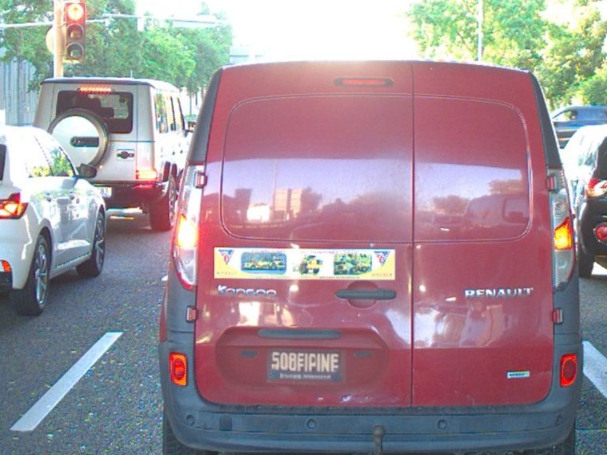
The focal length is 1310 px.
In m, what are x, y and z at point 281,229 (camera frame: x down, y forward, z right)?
(0.01, 5.15, -0.09)

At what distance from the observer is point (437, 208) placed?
5.08m

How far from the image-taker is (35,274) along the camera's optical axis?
10032 millimetres

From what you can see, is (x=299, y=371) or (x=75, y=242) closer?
(x=299, y=371)

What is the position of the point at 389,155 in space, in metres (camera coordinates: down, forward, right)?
(-0.27, 5.08, 0.33)

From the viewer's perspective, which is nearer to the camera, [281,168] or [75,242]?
[281,168]

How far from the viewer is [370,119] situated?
5068 millimetres

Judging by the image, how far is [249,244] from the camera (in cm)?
510

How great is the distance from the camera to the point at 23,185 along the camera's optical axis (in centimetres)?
1017

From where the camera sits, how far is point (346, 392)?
512 centimetres

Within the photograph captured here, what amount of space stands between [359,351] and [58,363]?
380 cm

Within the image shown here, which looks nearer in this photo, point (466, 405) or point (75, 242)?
point (466, 405)

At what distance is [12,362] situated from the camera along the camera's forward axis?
8.54 metres

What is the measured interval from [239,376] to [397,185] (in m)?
0.92

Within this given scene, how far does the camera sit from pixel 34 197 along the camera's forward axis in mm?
10218

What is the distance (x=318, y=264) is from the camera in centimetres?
508

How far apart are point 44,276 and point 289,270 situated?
5716 millimetres

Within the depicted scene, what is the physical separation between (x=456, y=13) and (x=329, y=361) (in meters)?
68.8

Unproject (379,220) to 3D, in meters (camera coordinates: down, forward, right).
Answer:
(-0.03, 5.04, 0.29)

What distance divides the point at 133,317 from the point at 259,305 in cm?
538

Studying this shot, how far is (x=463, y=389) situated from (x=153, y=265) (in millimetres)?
9032
